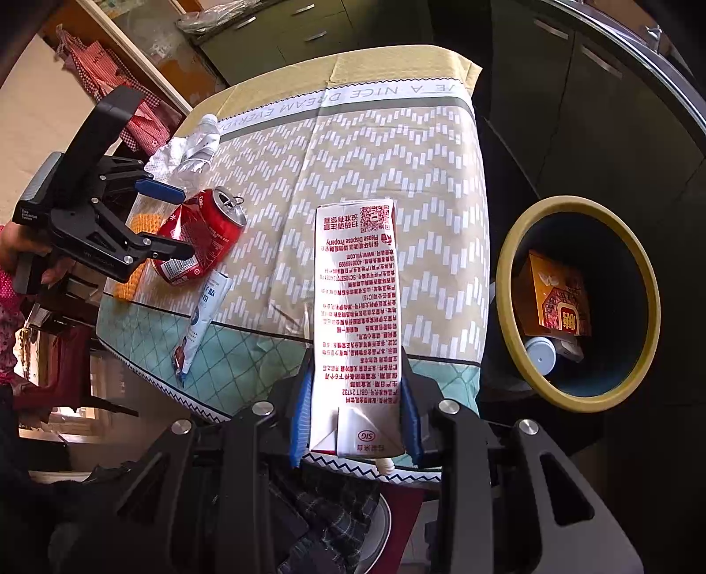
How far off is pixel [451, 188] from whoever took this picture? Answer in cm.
21.3 cm.

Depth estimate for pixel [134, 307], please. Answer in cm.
30.2 cm.

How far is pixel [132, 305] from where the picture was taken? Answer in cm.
30.6 cm.

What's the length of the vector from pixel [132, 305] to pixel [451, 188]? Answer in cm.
43.4 cm.

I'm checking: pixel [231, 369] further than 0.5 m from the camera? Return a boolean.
False

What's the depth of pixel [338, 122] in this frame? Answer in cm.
28.0 cm.

